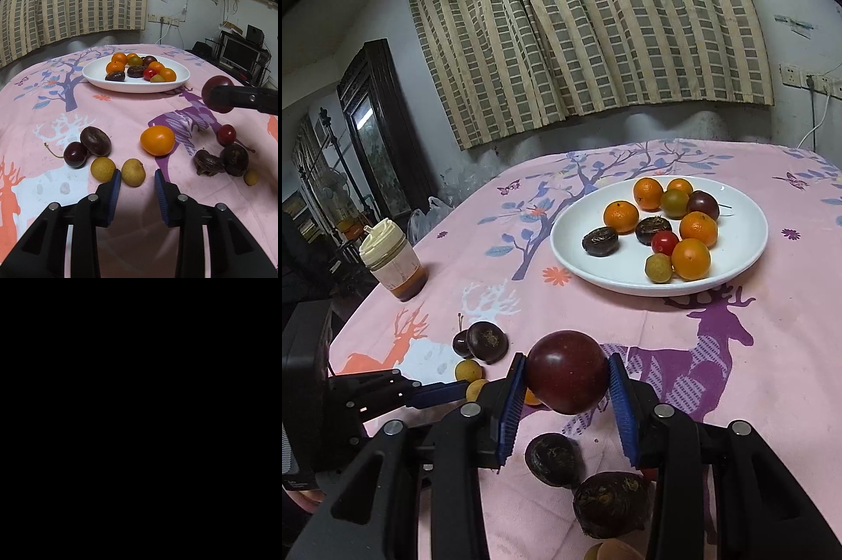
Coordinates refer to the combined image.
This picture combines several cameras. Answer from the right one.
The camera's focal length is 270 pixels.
- Which one is more distant from the lens: the spot at pixel (411, 119) or the dark red plum seen at (566, 370)?
= spot at pixel (411, 119)
- Estimate the camera's range to the spot at pixel (583, 441). Answer in m.
= 0.157
- What's the camera depth reading for the spot at pixel (712, 397) in m?
= 0.148
- Depth ordering question: the spot at pixel (781, 396) in front of the spot at pixel (567, 318) relative to the camera?
= yes
